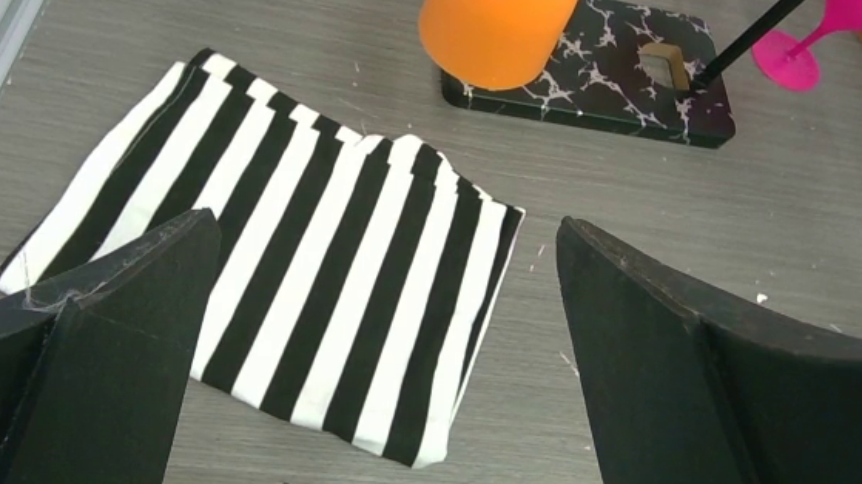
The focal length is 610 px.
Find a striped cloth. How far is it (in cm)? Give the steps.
Location: (366, 255)
Opposite edges: (81, 166), (482, 334)
Size in the image = √((482 − 81)² + (334 − 166)²) = 435 px
Physical size ≈ 28.7 cm
Distance = focal length × physical size ÷ size in the image = 610 × 28.7 ÷ 435 = 40.2 cm
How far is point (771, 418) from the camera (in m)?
0.066
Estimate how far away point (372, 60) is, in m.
0.497
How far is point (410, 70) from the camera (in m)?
0.501
